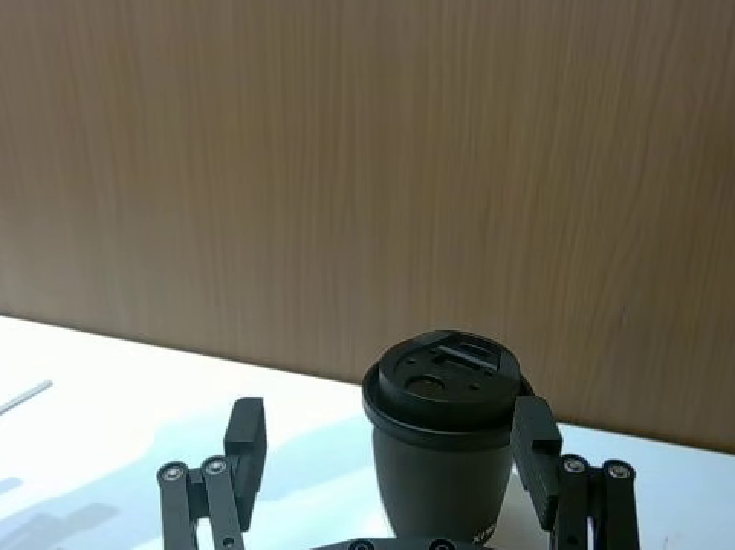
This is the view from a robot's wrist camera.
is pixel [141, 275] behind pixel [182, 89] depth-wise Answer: yes
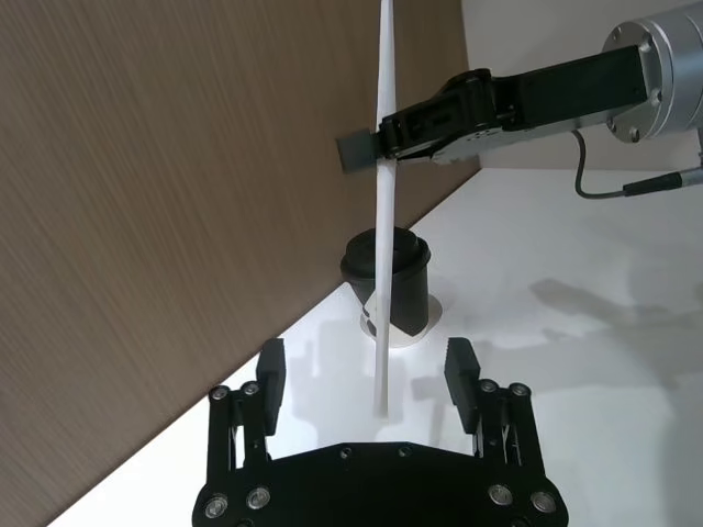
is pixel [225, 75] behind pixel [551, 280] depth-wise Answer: no
